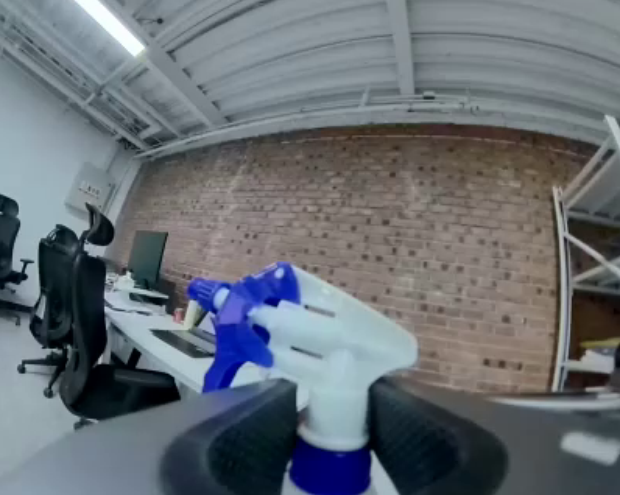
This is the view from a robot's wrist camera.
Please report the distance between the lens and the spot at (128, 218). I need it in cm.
250.2 centimetres
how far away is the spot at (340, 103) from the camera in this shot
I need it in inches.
70.0 inches
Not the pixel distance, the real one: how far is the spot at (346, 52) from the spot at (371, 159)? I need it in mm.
882 millimetres
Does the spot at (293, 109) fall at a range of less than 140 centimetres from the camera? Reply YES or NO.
NO
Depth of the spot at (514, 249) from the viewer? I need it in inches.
41.1 inches
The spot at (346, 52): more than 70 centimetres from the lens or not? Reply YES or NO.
YES
